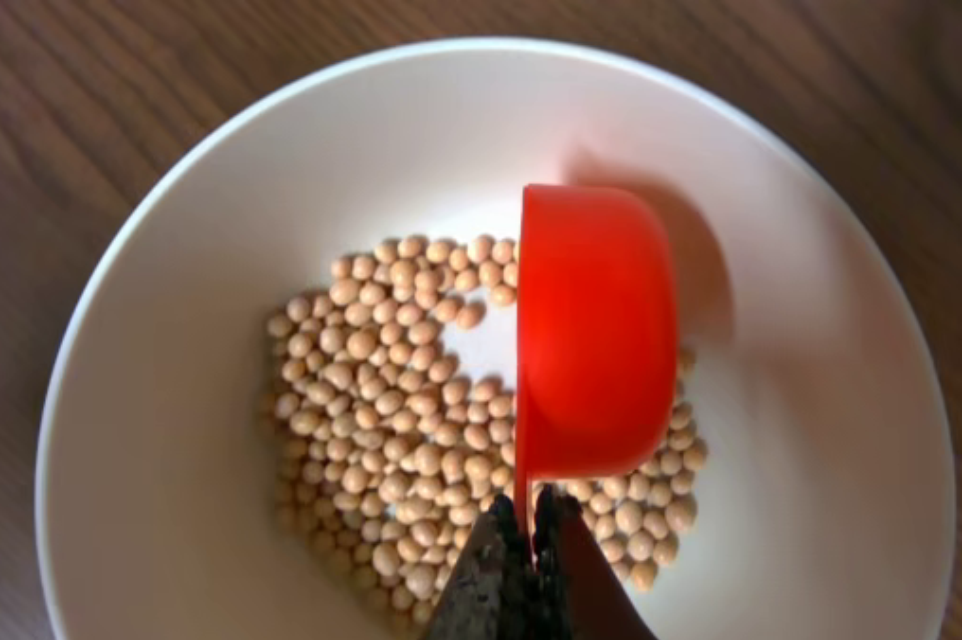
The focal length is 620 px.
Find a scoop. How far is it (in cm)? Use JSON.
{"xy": [599, 292], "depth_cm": 10.4}
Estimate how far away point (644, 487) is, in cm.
16.8
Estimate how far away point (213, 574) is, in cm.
14.5
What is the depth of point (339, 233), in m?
0.156
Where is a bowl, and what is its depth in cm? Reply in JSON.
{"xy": [396, 148], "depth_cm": 13.7}
